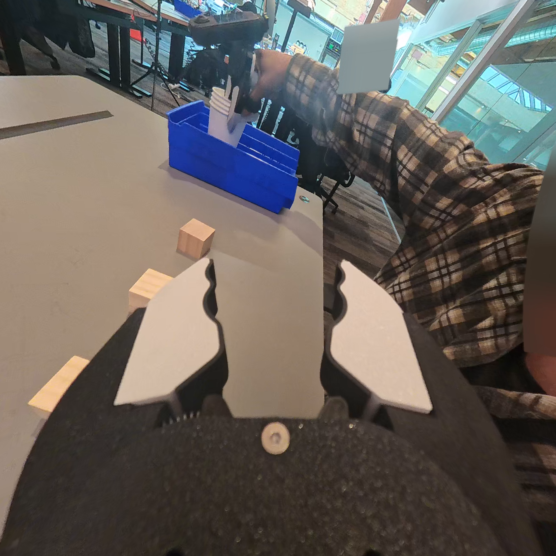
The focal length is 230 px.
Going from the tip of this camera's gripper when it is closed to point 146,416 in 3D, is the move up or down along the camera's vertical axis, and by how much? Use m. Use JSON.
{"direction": "down", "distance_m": 0.043}

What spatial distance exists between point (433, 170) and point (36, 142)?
666 mm

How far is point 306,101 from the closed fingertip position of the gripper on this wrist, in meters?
0.427

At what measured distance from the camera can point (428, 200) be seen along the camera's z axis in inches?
15.61

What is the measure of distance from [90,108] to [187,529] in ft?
2.597

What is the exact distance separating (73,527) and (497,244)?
1.459 ft

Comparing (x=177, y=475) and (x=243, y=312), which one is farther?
(x=243, y=312)

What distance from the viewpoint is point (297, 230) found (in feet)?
1.831

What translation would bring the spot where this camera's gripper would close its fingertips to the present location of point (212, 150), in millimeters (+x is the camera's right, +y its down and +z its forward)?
(-131, -250, 331)

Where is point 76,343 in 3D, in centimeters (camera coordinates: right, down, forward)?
(-19.7, 6.4, 22.8)

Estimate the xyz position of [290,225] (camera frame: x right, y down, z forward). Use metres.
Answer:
(0.031, -0.126, 0.560)

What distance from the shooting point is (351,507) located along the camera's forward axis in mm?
41

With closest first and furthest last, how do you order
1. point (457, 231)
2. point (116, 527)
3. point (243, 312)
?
1. point (116, 527)
2. point (243, 312)
3. point (457, 231)

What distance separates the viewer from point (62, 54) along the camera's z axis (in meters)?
2.490

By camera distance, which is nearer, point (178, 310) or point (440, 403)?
point (440, 403)

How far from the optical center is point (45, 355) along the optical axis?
0.212m

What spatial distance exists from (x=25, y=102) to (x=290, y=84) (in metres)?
0.514

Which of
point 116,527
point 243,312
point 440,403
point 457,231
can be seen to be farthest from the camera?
point 457,231

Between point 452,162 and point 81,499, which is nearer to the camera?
point 81,499

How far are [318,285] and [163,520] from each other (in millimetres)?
423

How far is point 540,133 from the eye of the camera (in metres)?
2.328

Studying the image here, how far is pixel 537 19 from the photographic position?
8.357 feet

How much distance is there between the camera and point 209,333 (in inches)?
3.08

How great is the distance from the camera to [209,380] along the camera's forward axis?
0.224ft

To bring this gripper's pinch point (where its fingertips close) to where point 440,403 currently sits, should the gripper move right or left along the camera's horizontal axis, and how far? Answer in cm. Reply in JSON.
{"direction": "right", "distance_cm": 4.3}

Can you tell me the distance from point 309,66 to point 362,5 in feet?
22.418

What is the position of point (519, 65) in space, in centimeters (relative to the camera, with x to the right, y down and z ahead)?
(270.5, -237.5, 260.8)
